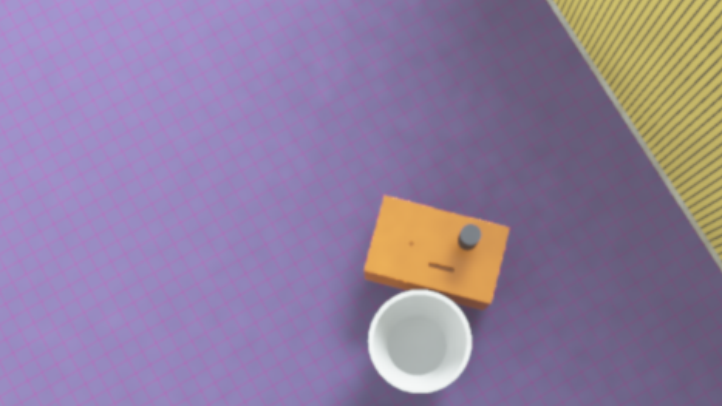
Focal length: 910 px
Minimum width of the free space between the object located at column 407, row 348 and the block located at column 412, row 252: 8 mm
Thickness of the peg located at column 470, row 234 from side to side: 19 mm
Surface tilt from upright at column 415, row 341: 90 deg
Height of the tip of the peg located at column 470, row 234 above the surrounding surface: 32 mm
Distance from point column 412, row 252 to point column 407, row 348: 103 mm
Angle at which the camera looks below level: 77 deg
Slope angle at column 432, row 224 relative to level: 0 deg
